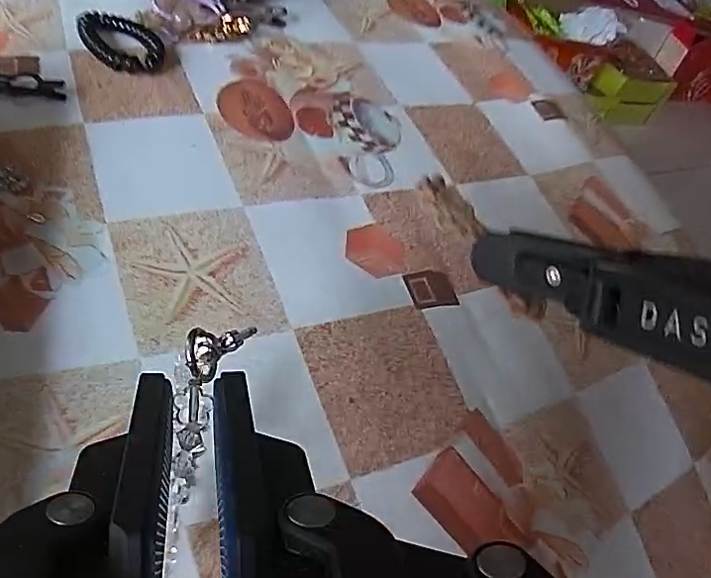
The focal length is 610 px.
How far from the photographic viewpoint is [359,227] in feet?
0.97

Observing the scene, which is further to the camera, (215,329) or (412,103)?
(412,103)

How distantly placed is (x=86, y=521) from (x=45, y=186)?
0.21 metres

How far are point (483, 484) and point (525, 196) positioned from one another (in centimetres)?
18.3

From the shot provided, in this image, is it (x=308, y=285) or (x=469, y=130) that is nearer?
(x=308, y=285)

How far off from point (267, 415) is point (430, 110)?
0.23m

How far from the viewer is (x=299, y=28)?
385mm

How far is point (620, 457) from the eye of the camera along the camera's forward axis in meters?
0.27

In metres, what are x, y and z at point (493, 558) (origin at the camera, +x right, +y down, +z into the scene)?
(0.021, 0.036, 0.077)

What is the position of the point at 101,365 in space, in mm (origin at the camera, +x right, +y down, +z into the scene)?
(-92, 30, 210)

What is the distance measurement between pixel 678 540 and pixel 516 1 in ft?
4.40

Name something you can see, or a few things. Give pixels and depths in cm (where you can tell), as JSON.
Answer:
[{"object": "silver clasp", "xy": [201, 350]}, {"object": "black bow clip", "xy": [16, 88], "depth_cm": 26.3}]

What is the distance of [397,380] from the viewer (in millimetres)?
254

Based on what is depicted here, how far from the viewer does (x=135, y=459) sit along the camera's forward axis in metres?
0.09

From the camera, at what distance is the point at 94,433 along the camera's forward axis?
0.638 feet

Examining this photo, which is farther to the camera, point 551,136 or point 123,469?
point 551,136

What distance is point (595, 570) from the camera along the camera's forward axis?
9.26 inches

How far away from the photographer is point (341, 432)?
232mm
